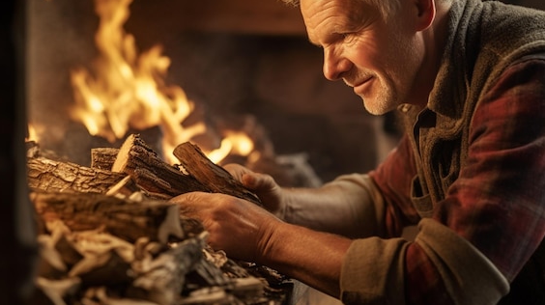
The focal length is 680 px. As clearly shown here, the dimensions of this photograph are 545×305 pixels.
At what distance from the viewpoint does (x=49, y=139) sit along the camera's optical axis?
3358 mm

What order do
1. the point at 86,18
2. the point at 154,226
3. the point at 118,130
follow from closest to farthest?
the point at 154,226
the point at 118,130
the point at 86,18

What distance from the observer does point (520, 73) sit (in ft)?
6.50

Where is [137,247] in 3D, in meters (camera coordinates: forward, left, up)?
(1.64, 0.33, -0.23)

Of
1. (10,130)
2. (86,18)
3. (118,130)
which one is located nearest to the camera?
(10,130)

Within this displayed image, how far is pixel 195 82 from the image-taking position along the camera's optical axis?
16.3ft

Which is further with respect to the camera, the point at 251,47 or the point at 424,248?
the point at 251,47

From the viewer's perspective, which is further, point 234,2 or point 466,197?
point 234,2

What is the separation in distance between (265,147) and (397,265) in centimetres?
258

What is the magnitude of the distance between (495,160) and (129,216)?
1006 mm

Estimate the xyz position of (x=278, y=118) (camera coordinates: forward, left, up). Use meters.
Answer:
(5.57, -0.05, 0.28)

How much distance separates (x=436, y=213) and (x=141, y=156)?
943 millimetres

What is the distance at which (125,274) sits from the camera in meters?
1.53

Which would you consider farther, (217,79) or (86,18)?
(217,79)

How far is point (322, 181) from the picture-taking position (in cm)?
467

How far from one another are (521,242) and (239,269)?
787 millimetres

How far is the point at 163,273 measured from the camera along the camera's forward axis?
5.12 feet

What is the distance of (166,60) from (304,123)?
1408mm

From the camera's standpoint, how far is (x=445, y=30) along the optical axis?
228 cm

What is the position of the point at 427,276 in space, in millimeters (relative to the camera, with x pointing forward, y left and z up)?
(1823, -416, -333)

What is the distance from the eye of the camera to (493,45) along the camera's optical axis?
2140 millimetres

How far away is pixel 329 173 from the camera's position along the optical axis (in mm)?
4951

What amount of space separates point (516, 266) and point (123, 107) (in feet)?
7.96
